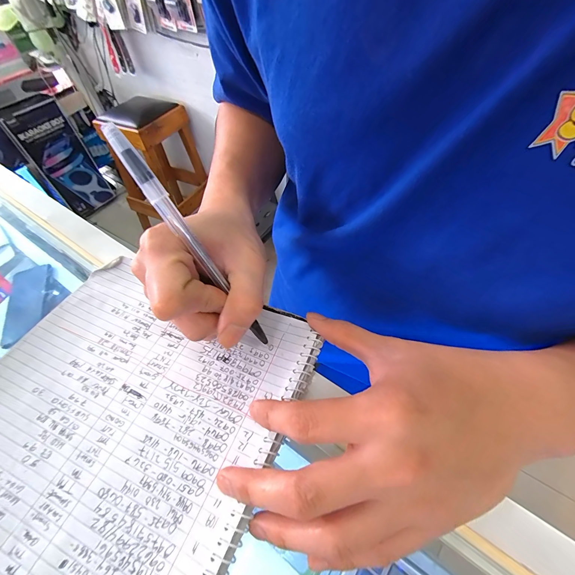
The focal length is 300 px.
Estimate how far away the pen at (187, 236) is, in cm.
17.5
